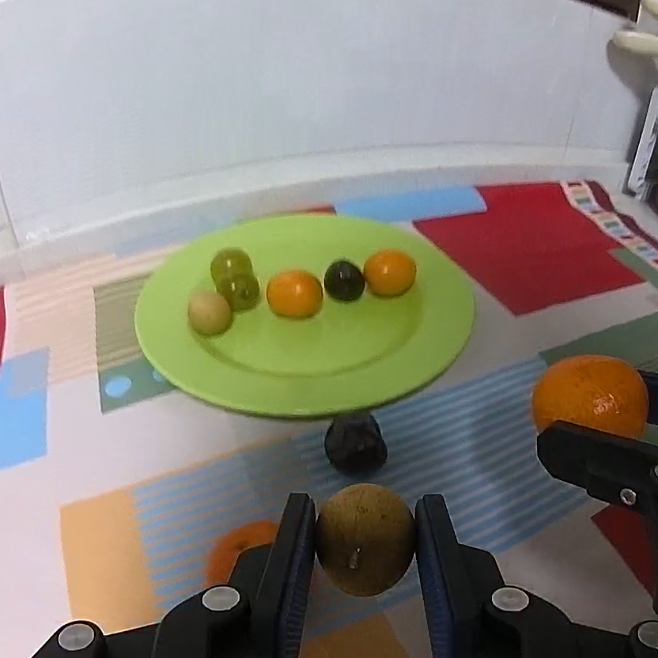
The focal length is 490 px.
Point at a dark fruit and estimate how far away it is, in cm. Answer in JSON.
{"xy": [354, 442], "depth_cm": 21.9}
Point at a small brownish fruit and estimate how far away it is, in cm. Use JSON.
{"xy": [363, 524], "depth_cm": 10.9}
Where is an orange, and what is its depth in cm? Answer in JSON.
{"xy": [596, 392], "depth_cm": 14.6}
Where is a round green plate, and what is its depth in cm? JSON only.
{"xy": [363, 353], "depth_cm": 29.0}
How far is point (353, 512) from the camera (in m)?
0.111
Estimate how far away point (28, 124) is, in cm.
25.8
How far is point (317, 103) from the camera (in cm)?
36.2
